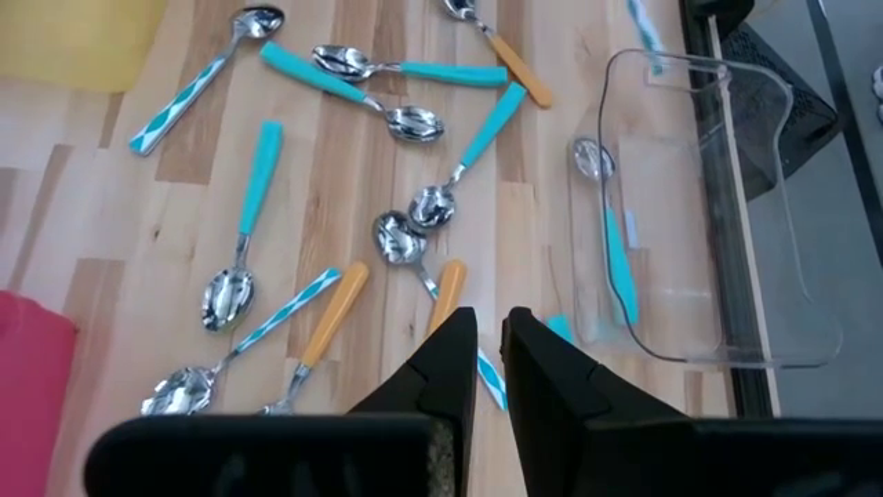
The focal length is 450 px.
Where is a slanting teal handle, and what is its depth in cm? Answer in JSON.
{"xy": [283, 61], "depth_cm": 43.2}
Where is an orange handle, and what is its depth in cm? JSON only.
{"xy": [353, 278], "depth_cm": 38.5}
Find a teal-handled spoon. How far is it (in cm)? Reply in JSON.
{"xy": [433, 206], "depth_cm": 40.8}
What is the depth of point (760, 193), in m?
0.453
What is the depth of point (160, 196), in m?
0.389
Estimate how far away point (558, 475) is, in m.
0.070
